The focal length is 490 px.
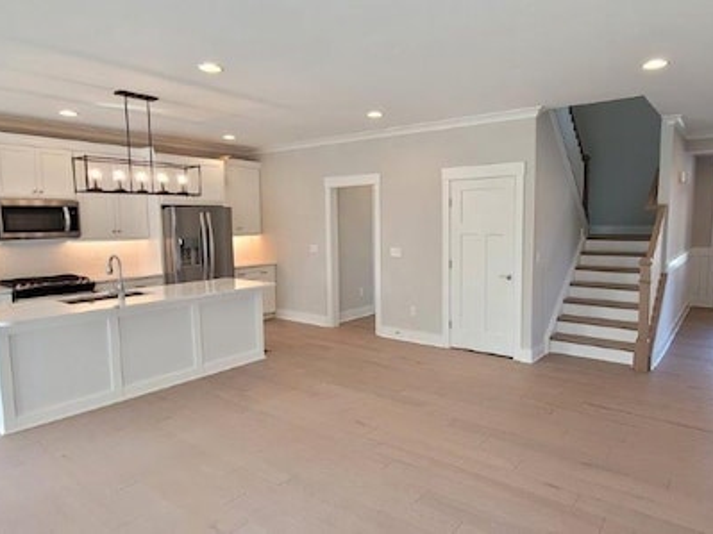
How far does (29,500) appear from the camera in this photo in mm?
2756

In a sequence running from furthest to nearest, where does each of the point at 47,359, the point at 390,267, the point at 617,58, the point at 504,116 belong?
the point at 390,267 > the point at 504,116 > the point at 47,359 > the point at 617,58

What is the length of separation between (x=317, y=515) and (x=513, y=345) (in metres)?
3.20

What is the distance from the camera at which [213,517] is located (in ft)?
8.39

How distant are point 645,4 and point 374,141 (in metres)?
3.83

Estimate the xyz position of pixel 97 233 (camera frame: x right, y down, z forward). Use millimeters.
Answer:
(-2948, -390, 5866)

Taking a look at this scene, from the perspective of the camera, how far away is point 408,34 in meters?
2.83

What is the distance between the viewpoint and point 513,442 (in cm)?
324

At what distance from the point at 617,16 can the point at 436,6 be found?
38.5 inches

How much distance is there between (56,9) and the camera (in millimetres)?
2606

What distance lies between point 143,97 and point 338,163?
2.60m

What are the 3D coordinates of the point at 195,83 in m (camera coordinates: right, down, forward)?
(-1.24, -1.43, 3.92)

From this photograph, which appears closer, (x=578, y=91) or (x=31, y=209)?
(x=578, y=91)

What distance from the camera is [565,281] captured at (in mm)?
5774

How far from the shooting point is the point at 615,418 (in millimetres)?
3552

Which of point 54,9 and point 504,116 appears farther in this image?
point 504,116

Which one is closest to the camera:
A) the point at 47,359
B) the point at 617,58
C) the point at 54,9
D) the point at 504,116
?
the point at 54,9

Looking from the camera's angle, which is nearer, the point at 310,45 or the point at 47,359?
the point at 310,45

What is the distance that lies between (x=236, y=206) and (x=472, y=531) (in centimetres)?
568

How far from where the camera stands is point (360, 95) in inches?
166

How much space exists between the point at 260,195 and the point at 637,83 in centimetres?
519

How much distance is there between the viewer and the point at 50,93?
14.1ft

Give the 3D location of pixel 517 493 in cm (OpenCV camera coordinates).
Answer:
(89, 124, 264)
